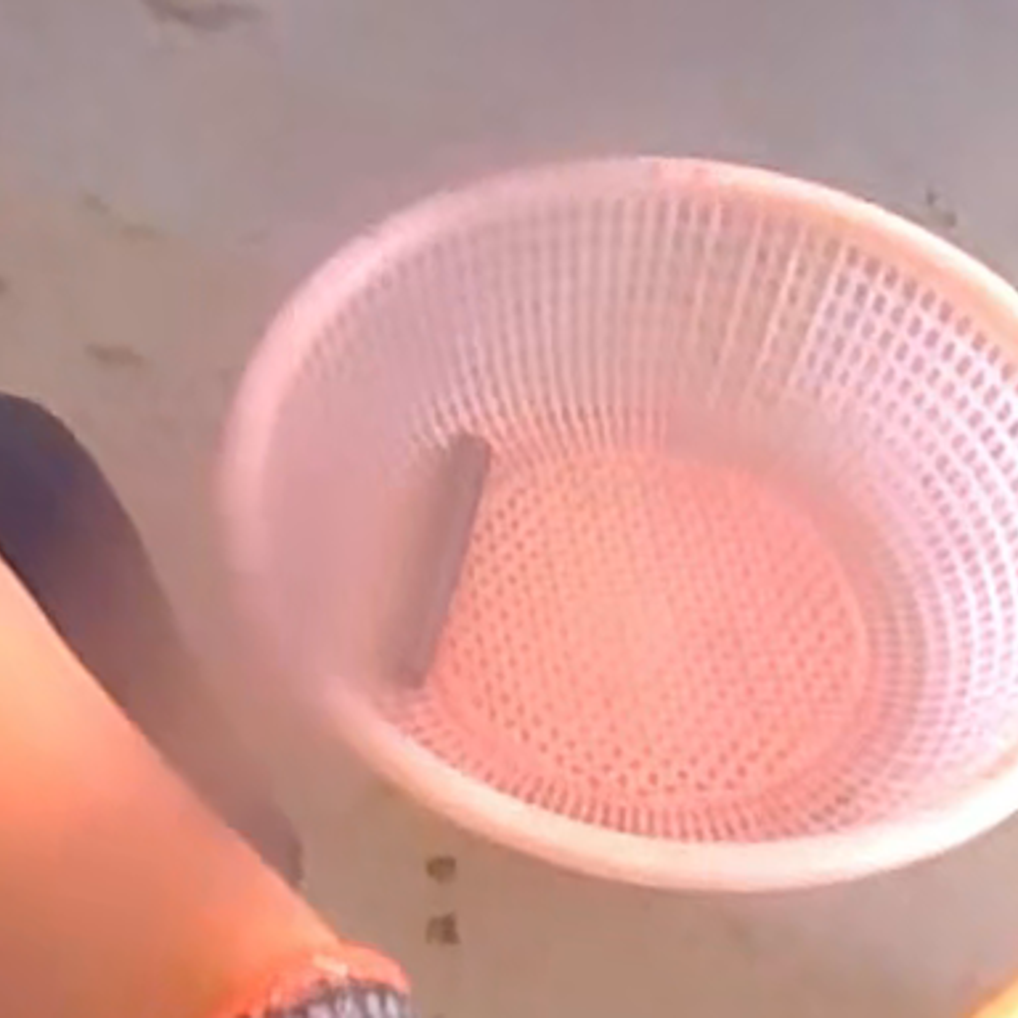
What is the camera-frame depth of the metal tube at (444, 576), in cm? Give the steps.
Edges: (475, 435), (401, 686)
Actual size across the line of sight ≈ 13.5 cm
Apparent size = √((475 - 401)² + (686 - 435)²) = 262 px
Focal length ≈ 1870 px
Distance from the camera = focal length · actual size / apparent size = 1870 · 13.5 / 262 = 96.4 cm
